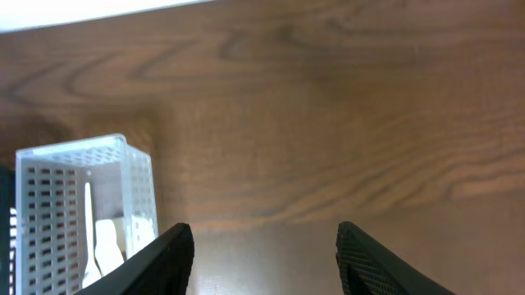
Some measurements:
(1) Would the jaws have to travel up or down in the wrist-cam image to be aimed directly at the white spoon at x=92, y=274?
[A] up [B] down
Solution: [B]
(2) gripper has to go right for the white spoon at x=92, y=274?
[A] No [B] Yes
Solution: [A]
